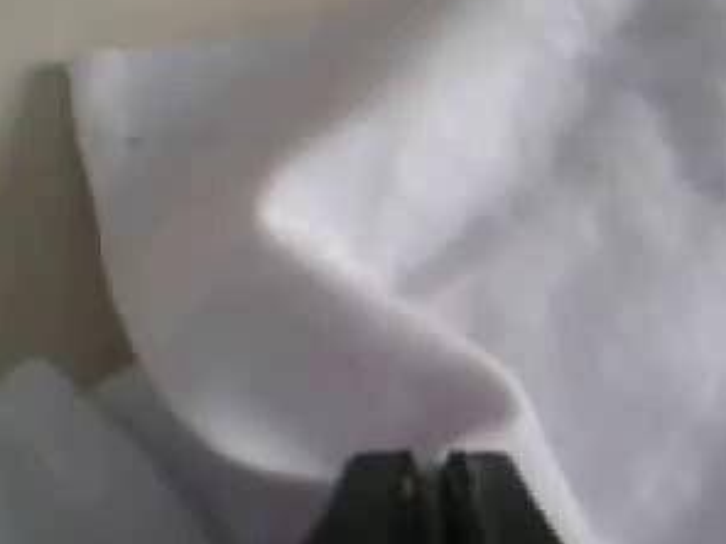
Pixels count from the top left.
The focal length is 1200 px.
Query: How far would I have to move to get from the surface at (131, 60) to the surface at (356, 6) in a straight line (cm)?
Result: 3.9 centimeters.
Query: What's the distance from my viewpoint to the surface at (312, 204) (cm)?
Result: 15.8 centimeters.
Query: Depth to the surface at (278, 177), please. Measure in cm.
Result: 15.7 centimeters.
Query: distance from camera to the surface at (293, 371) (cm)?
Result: 15.5 centimeters.
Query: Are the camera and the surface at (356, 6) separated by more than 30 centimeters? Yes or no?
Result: No.
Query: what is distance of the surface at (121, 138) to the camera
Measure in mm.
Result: 181 millimeters.
